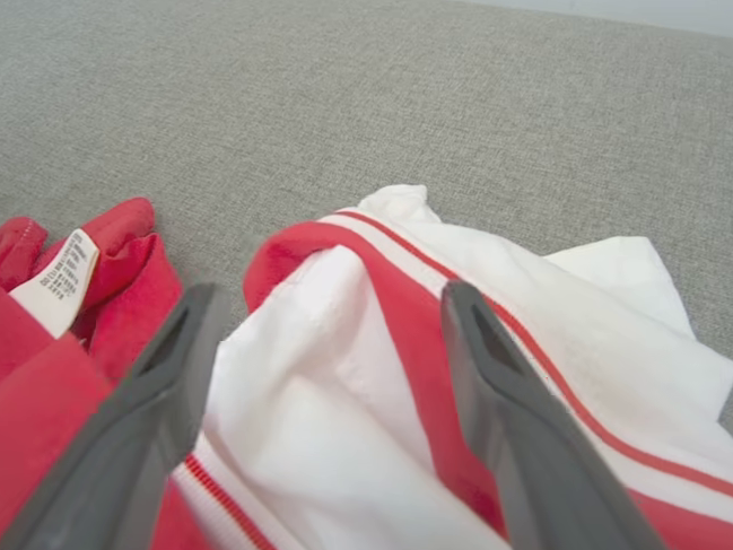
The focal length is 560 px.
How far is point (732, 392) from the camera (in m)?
0.154
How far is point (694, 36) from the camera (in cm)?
27.5
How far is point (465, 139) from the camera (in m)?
0.232
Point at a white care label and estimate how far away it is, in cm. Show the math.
Position in the image: (50, 296)
Opposite edges: (33, 316), (99, 251)
Apparent size = sqrt((99 - 33)^2 + (316 - 251)^2) = 93 px
Real size: about 2.8 cm
Depth = focal length * real size / apparent size = 560 * 2.8 / 93 = 16.9 cm
